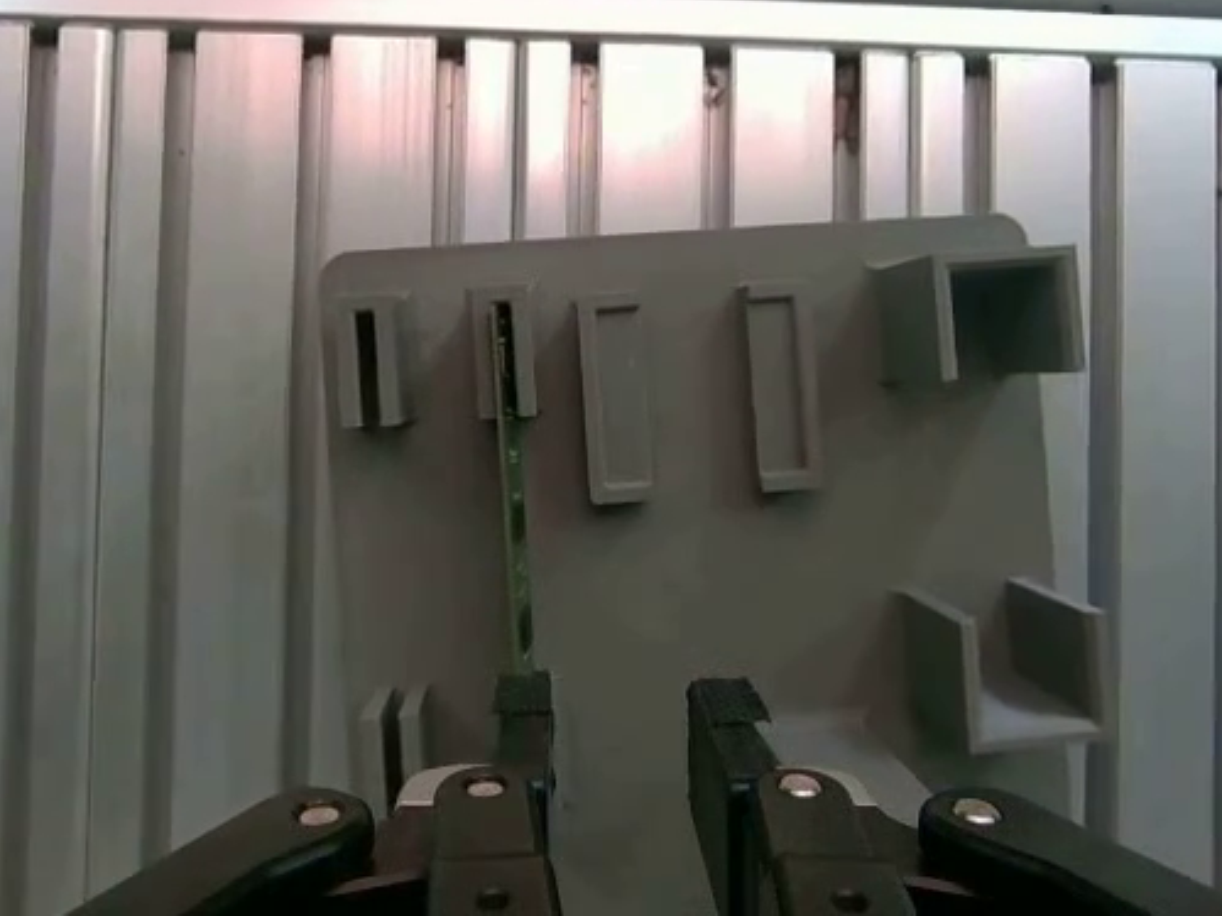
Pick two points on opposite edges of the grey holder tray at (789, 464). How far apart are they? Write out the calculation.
Physical span ~ 20.5 cm
Edges: (344, 594), (1053, 549)
Span in pixels = sqrt((1053 - 344)**2 + (594 - 549)**2) = 710 px
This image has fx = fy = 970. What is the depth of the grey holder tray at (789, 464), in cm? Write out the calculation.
Depth = focal length * physical span / span in pixels = 970 * 20.5 / 710 = 28.0 cm
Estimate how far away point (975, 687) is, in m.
0.241
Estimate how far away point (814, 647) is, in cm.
27.8
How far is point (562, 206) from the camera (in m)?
0.288
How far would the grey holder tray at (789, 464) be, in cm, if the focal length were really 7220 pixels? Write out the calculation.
Depth = focal length * physical span / span in pixels = 7220 * 20.5 / 710 = 208.5 cm
